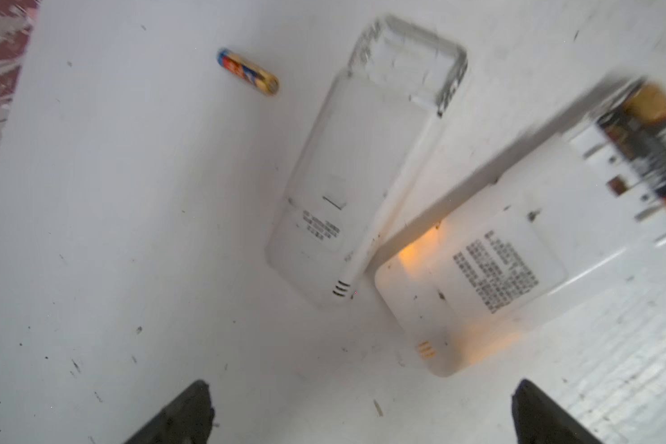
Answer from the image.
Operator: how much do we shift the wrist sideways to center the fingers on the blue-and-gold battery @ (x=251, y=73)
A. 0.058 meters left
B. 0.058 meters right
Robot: A
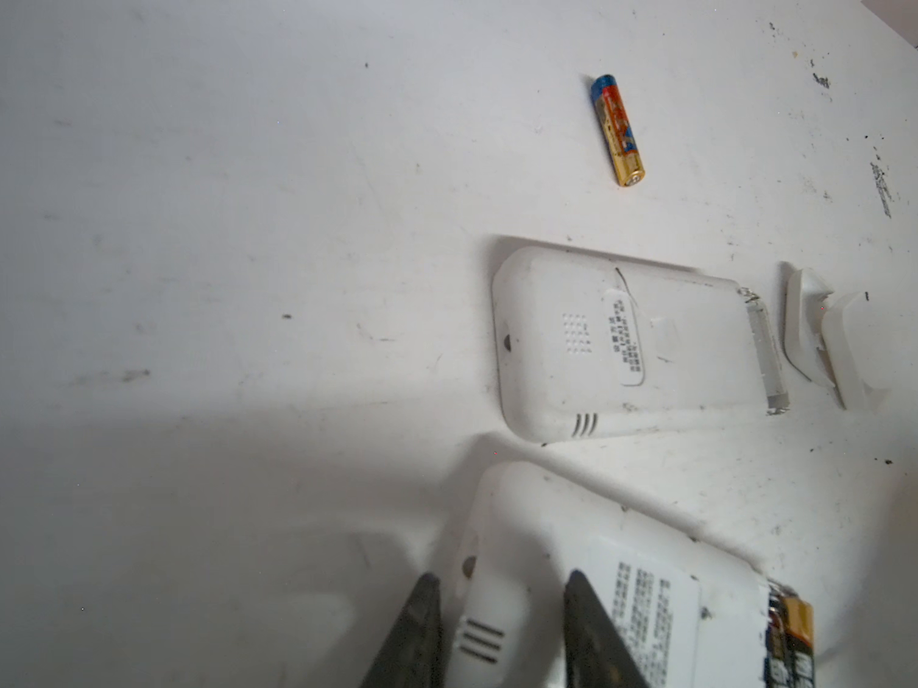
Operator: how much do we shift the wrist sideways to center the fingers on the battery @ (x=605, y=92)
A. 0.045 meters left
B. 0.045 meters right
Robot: B
